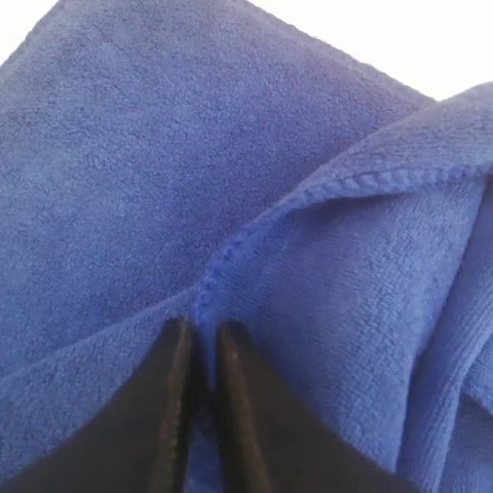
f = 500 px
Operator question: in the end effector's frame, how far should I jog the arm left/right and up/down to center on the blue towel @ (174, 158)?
Left 0.8 centimeters, then up 3.5 centimeters.

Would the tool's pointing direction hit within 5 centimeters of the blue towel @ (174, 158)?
Yes.

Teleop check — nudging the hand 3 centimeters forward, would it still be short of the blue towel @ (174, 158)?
Yes.

